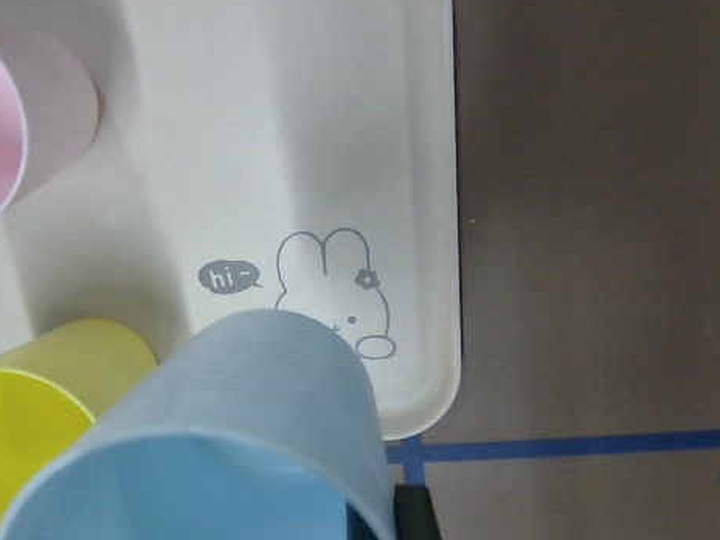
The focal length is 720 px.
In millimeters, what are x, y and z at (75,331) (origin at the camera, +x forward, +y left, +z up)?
(310, 124, -27)

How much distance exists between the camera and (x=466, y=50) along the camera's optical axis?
0.294 m

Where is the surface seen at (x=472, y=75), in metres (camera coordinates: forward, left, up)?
(0.297, -0.046, 0.080)

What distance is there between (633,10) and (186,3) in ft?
0.585

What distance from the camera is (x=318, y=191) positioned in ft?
1.029

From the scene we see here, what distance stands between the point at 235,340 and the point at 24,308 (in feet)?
0.713

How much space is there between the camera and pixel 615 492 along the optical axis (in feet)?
1.155

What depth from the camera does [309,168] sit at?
0.311 metres

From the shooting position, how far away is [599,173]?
306 mm

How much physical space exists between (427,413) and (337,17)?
18.1cm

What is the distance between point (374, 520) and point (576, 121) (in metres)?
0.220

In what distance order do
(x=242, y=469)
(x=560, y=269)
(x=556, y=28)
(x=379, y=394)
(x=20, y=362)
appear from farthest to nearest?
(x=379, y=394), (x=560, y=269), (x=556, y=28), (x=20, y=362), (x=242, y=469)

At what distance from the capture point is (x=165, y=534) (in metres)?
0.177

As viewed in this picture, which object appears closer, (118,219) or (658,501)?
(118,219)

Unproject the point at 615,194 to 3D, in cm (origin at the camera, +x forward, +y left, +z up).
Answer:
(30.8, -10.8, 3.2)

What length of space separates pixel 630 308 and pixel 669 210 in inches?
1.81

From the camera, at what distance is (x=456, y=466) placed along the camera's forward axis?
35.3cm

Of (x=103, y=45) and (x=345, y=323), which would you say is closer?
(x=103, y=45)

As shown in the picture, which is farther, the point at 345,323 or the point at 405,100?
the point at 345,323

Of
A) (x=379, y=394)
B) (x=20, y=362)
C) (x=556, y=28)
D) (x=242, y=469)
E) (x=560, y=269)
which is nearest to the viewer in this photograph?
(x=242, y=469)

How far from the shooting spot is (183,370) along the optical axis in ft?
0.485

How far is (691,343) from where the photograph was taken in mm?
327

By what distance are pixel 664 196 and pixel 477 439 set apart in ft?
0.460
